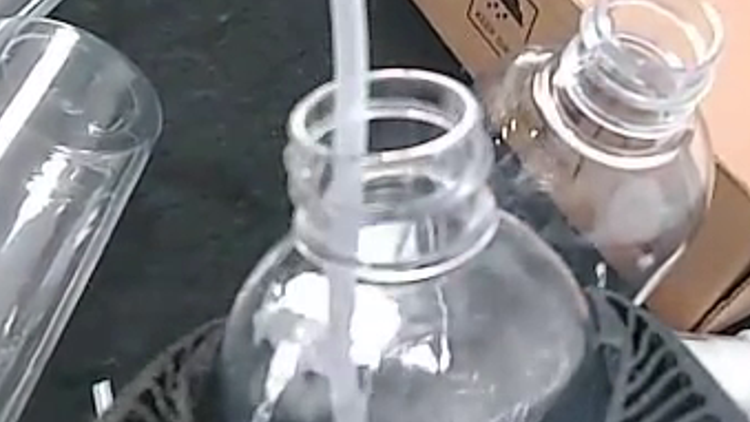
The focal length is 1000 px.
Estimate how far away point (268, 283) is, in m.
0.109
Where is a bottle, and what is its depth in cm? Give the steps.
Location: (476, 374)
Edge pixels: (224, 391), (607, 391)
Size in pixels = 607 - 224 = 383 px
Actual size ≈ 4.2 cm
Depth = focal length × actual size / size in pixels = 1000 × 4.2 / 383 = 11.0 cm
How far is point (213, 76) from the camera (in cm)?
24.9
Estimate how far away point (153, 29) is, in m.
0.254
